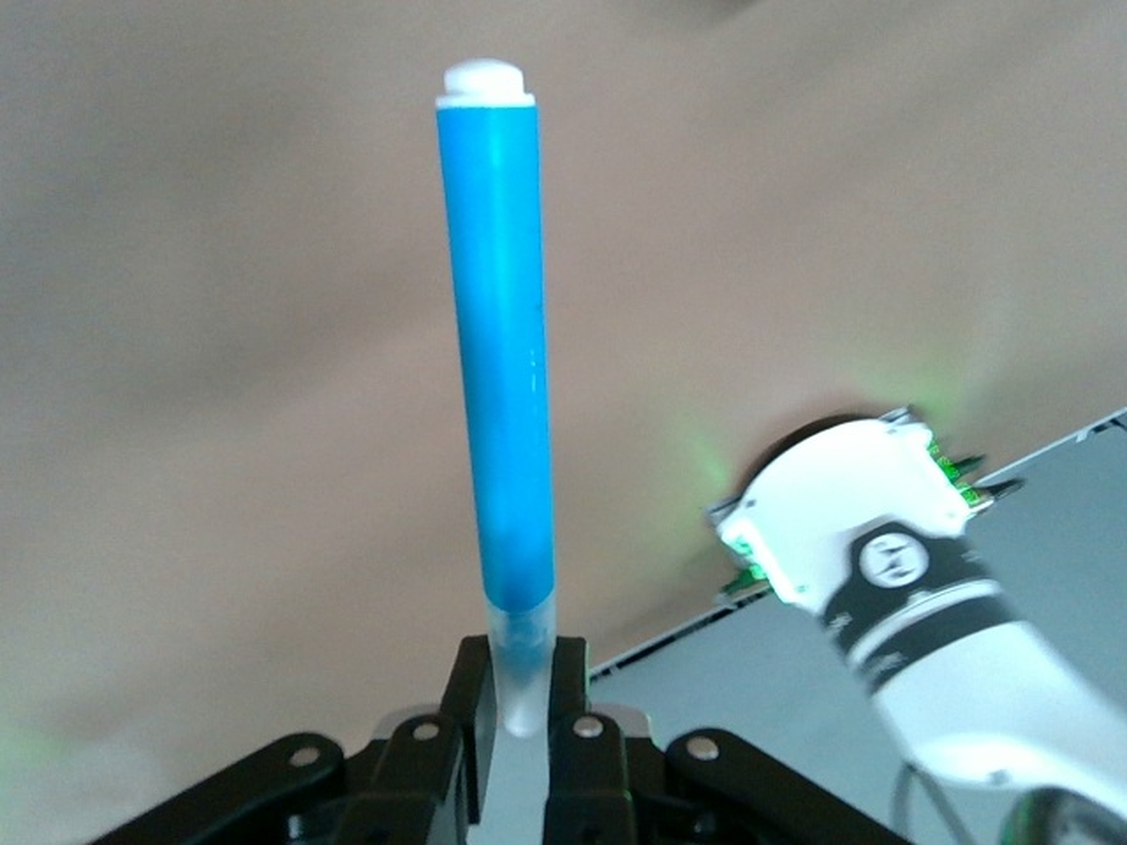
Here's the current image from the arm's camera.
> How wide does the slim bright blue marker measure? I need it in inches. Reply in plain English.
The width of the slim bright blue marker is 0.5 in.
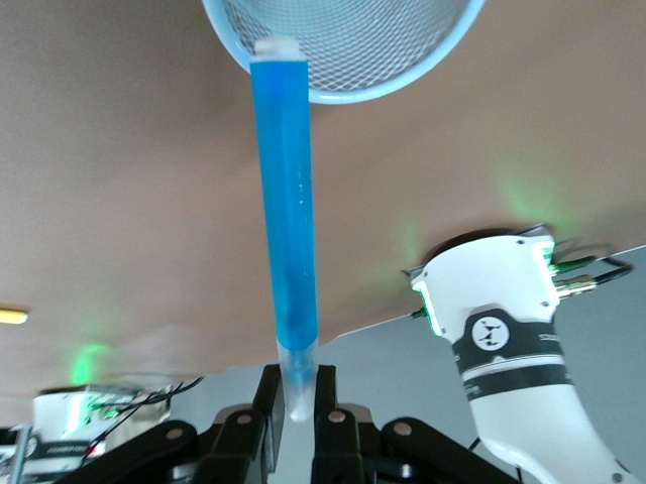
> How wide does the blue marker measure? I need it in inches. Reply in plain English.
The width of the blue marker is 0.5 in.
